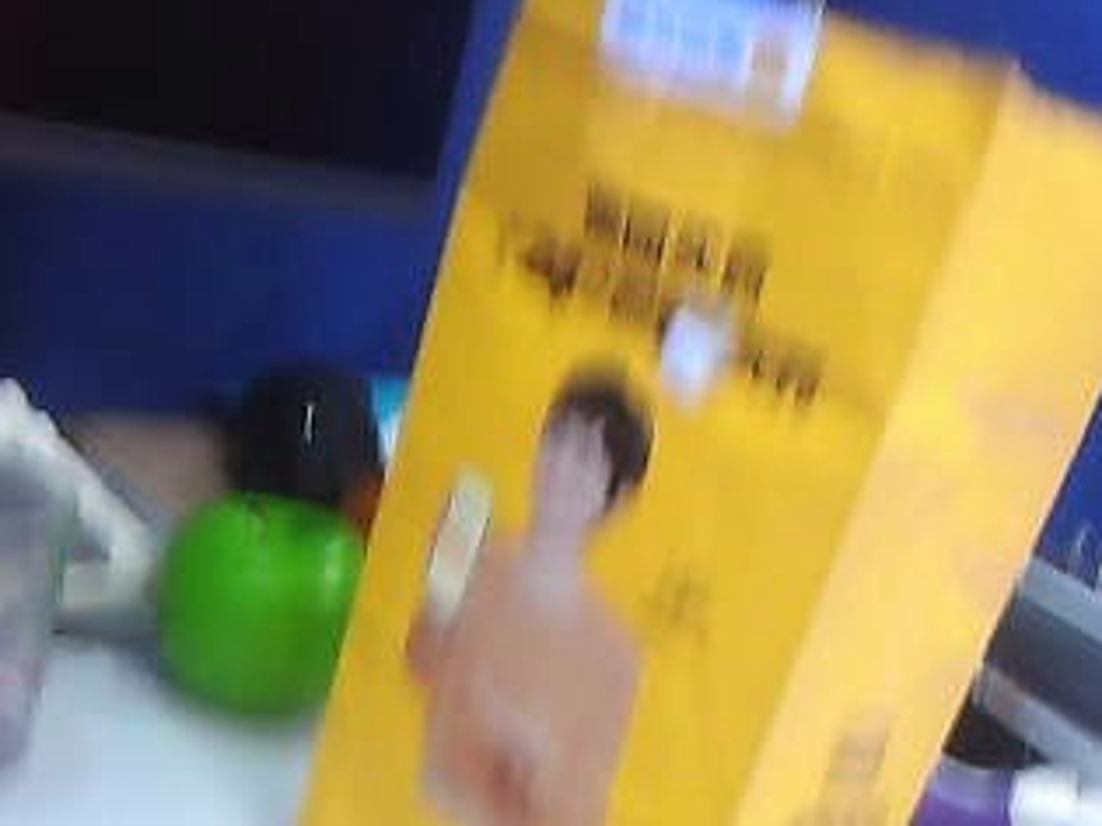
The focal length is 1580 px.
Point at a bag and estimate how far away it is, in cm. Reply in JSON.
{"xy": [711, 537], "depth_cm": 37.4}
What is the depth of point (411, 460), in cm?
43.5
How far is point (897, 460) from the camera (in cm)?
35.7
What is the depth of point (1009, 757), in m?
0.675
